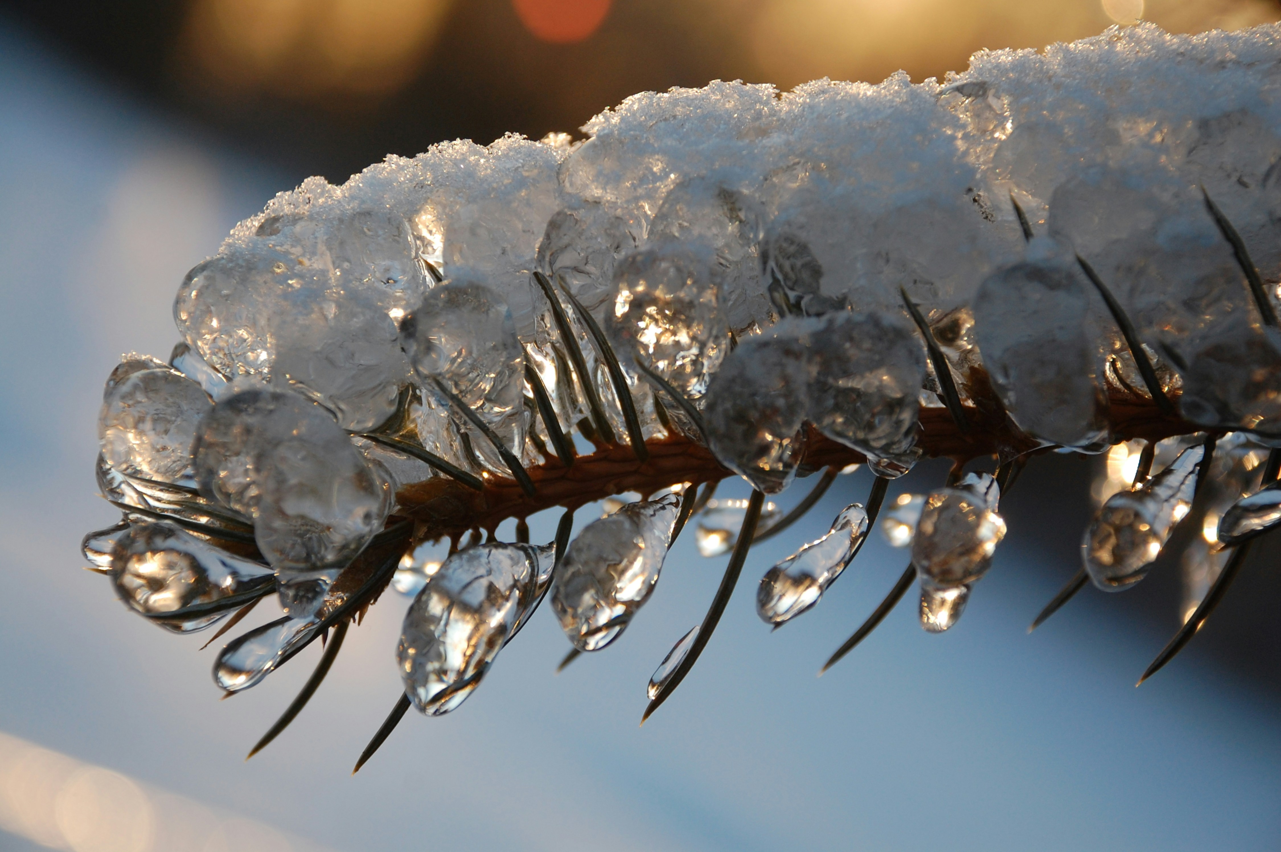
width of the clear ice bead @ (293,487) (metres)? around 0.008 metres
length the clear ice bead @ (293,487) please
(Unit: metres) around 0.013 metres
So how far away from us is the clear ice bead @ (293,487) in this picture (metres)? around 0.056 metres
